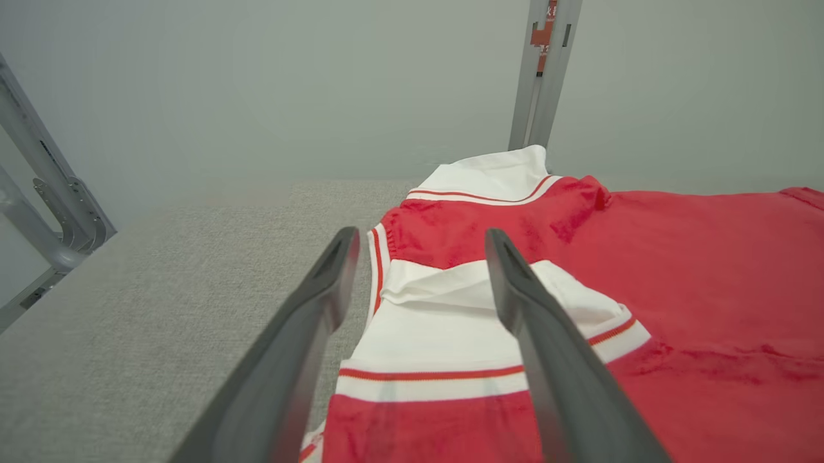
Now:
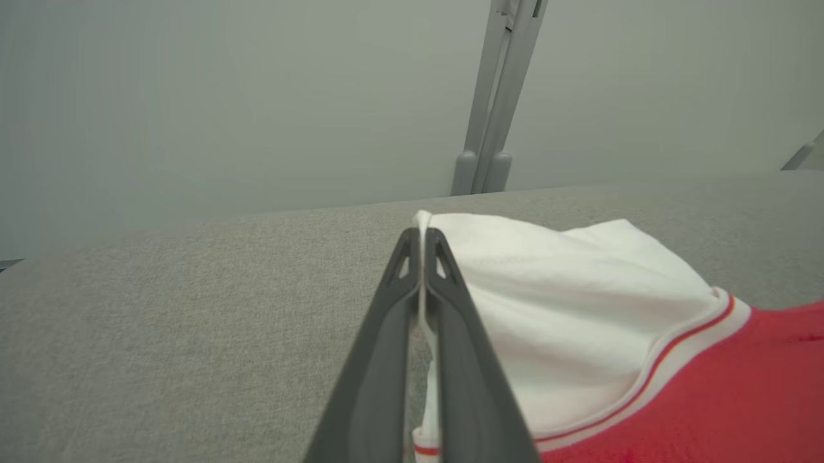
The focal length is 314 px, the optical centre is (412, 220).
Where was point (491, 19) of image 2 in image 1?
[526, 53]
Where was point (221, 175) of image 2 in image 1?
[308, 175]
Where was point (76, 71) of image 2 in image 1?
[225, 93]
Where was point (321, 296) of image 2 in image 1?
[364, 211]
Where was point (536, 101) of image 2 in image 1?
[572, 120]
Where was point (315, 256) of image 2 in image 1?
[365, 193]
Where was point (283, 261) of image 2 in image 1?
[343, 195]
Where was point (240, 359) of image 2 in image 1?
[309, 233]
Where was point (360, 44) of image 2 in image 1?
[419, 74]
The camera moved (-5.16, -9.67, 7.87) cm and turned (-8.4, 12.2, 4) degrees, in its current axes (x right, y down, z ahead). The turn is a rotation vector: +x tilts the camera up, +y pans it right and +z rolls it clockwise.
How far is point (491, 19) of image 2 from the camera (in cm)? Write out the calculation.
In image 1: (526, 53)
Lens distortion: small
Without the rotation = (526, 53) rotated by (8.4, -12.2, -4) degrees = (448, -7)
Shift in x = 448 - 491 = -43 px
Pixels from centre = 448 - 412 = 36 px
Depth = (focal length * move right - pixels from centre * move ahead) / shift = (314 * (-5.16) - 36 * 7.87) / (-43) = (-1620.24 - 283.32) / (-43) = -1903.56 / (-43) = 44.3 cm
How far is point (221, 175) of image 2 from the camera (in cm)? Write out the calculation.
In image 1: (308, 175)
Lens distortion: small
Without the rotation = (308, 175) rotated by (8.4, -12.2, -4) degrees = (216, 130)
Shift in y = 130 - 175 = -45 px
Pixels from centre = 130 - 220 = -90 px
Depth = (focal length * move down - pixels from centre * move ahead) / shift = (314 * (-9.67) - (-90) * 7.87) / (-45) = (-3036.38 - (-708.3)) / (-45) = -2328.08 / (-45) = 51.7 cm
